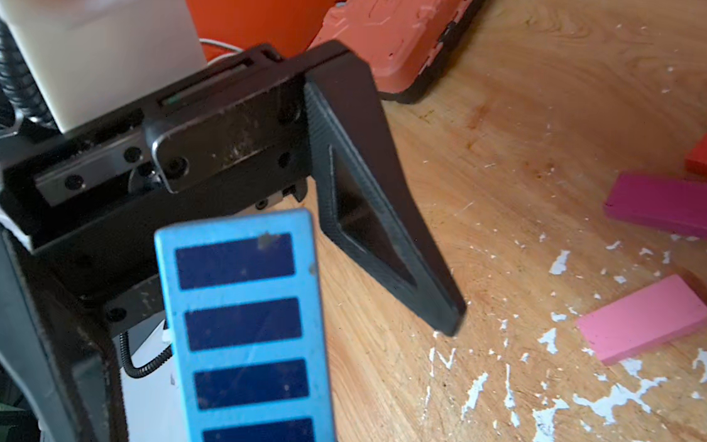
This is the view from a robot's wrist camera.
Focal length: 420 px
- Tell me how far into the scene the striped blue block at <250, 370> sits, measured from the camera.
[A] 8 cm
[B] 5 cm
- A
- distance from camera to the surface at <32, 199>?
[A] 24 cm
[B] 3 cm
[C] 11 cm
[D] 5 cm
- C
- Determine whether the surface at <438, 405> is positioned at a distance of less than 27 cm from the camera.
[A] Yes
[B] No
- B
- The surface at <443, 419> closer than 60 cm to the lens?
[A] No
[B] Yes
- B
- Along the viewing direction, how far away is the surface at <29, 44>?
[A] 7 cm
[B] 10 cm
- B
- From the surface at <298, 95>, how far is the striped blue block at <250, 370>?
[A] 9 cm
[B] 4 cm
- A
